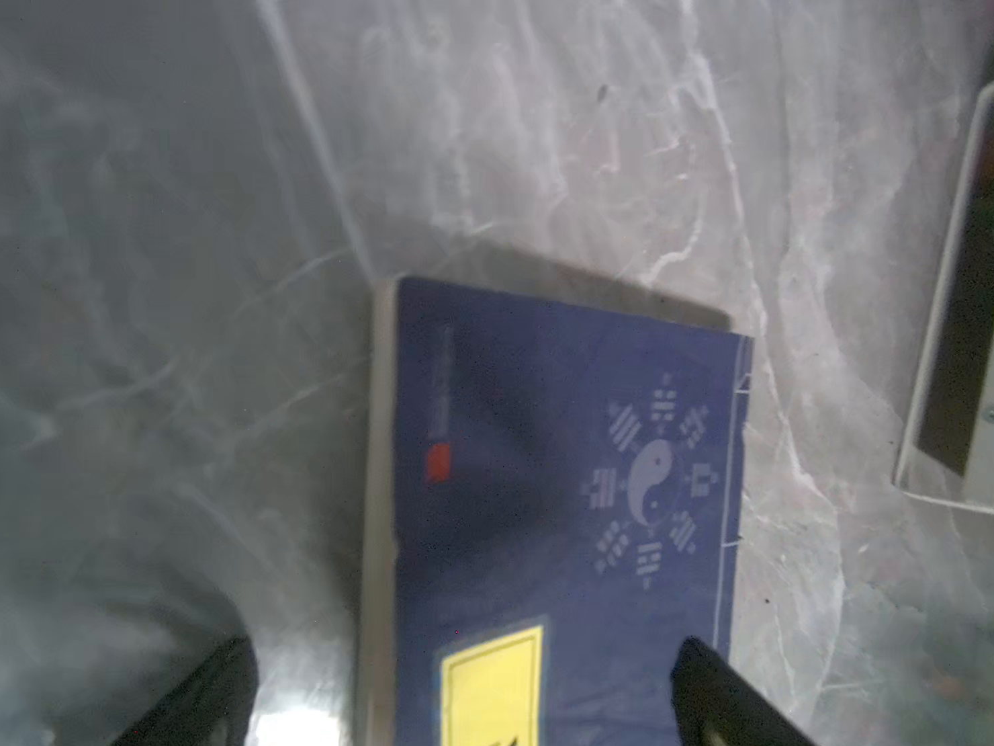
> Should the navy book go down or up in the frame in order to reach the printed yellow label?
Down.
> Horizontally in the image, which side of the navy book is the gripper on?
Left.
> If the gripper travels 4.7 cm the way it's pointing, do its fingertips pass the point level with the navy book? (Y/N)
Y.
